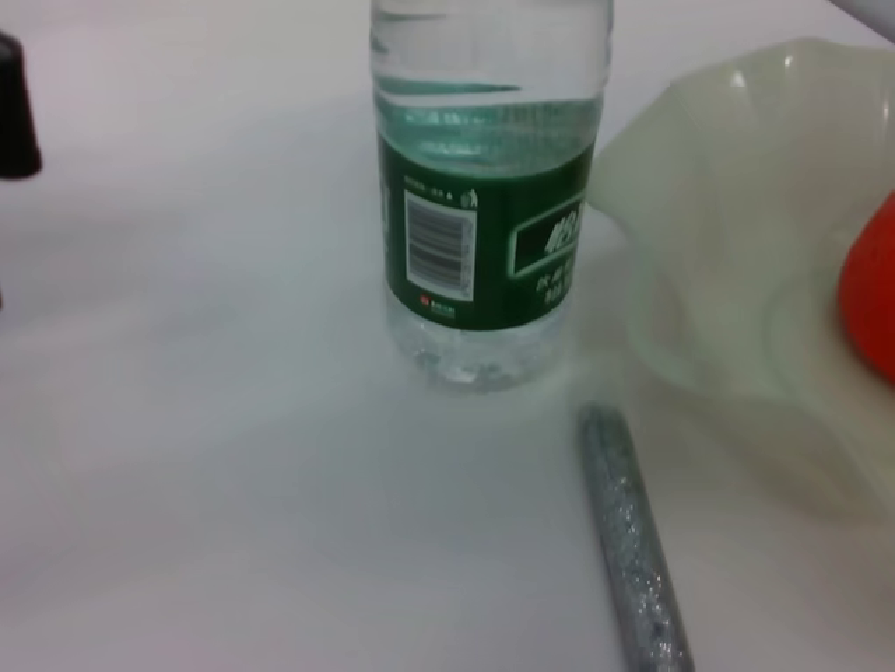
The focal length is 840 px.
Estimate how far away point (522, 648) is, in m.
0.208
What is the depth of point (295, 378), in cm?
26.8
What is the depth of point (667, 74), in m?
0.408
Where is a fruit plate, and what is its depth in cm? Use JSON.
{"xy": [744, 185], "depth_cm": 30.6}
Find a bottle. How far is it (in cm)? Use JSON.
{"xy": [490, 84], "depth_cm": 19.5}
